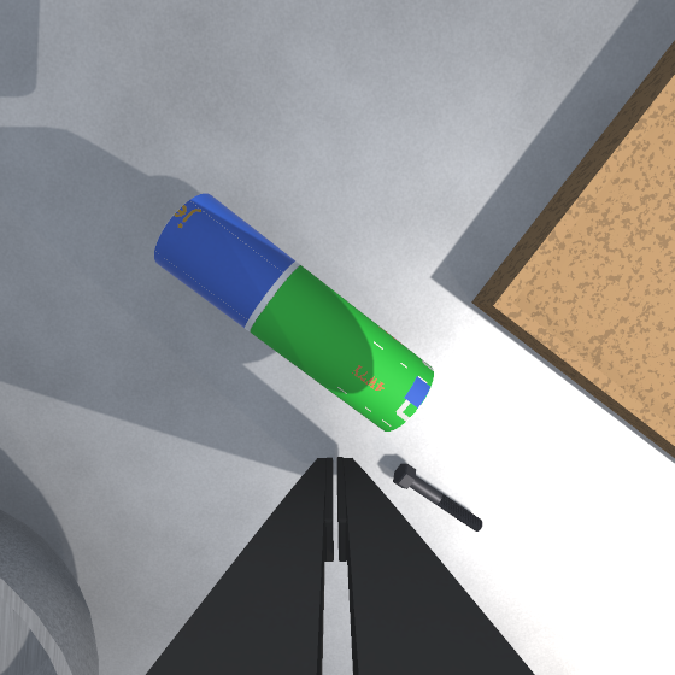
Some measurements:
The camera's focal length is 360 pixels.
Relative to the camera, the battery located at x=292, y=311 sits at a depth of 3 inches.
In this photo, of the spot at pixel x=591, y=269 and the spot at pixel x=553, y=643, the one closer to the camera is the spot at pixel x=591, y=269.
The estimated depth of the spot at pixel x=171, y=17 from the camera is 4 inches.
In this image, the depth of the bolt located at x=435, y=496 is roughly 4 inches.
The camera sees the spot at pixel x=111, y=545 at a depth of 4 inches.
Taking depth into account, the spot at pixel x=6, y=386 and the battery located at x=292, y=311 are 4 inches apart.
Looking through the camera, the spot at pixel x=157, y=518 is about 4 inches away.
